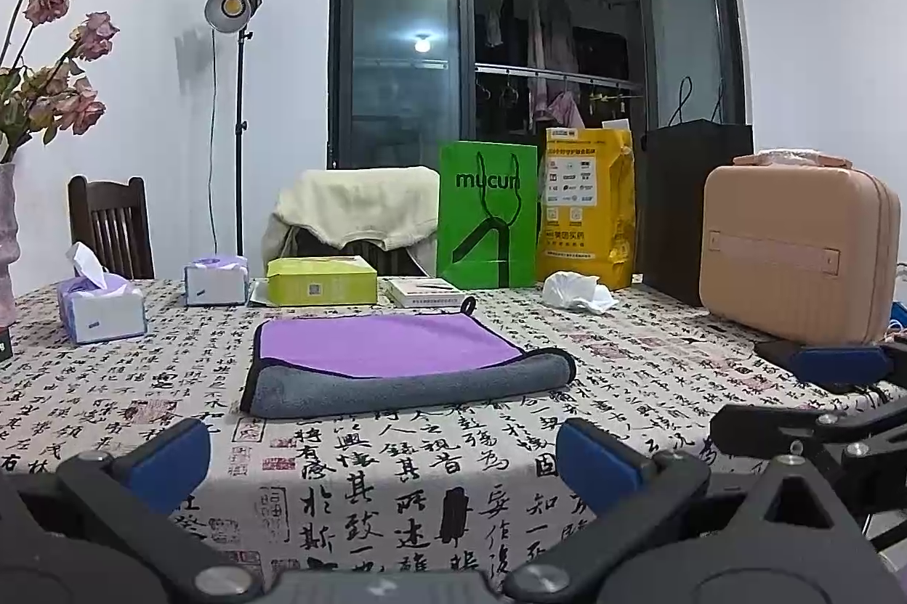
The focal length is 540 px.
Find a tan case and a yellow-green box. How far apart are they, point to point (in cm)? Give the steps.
Tan case: at (797, 252), depth ~ 53.6 cm
Yellow-green box: at (323, 279), depth ~ 82.2 cm
Offset across the image ~ 61.2 cm
Depth offset = 82.2 - 53.6 = 28.6 cm
Straight-line distance = sqrt(offset across the image**2 + depth offset**2) = sqrt(61.2**2 + 28.6**2) = 67.6 cm
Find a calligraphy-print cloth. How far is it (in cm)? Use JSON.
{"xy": [387, 503], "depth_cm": 33.1}
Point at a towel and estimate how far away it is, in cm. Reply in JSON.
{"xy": [387, 361], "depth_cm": 55.1}
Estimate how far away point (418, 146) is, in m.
2.472
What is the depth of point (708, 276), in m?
0.717
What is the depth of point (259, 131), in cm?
221.5
